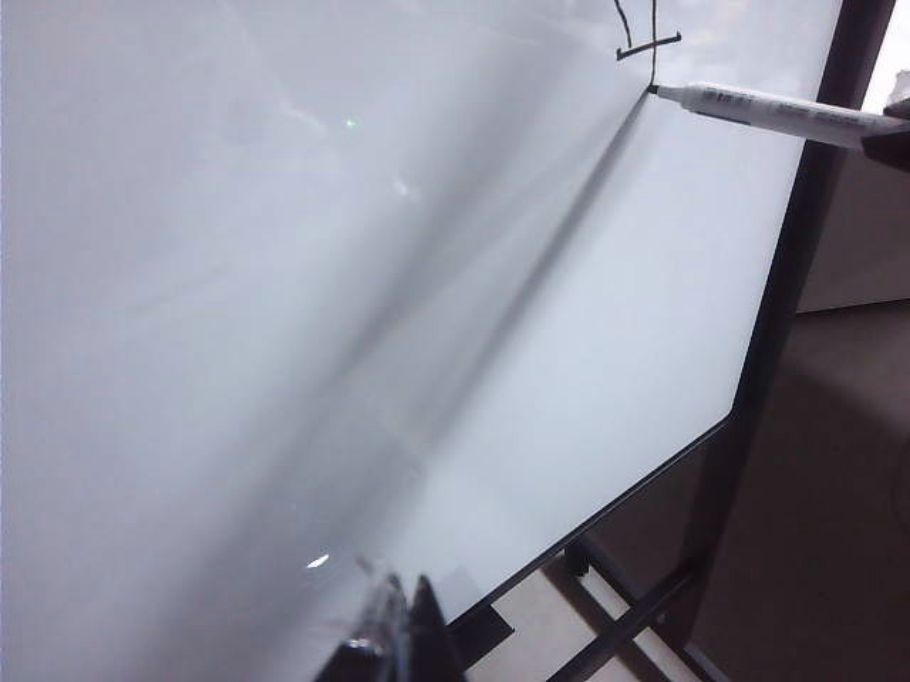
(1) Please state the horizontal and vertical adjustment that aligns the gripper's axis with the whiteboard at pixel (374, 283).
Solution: Left by 1.4 inches, down by 1.5 inches
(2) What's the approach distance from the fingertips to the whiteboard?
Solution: 8.0 inches
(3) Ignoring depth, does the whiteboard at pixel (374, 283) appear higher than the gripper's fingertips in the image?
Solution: Yes
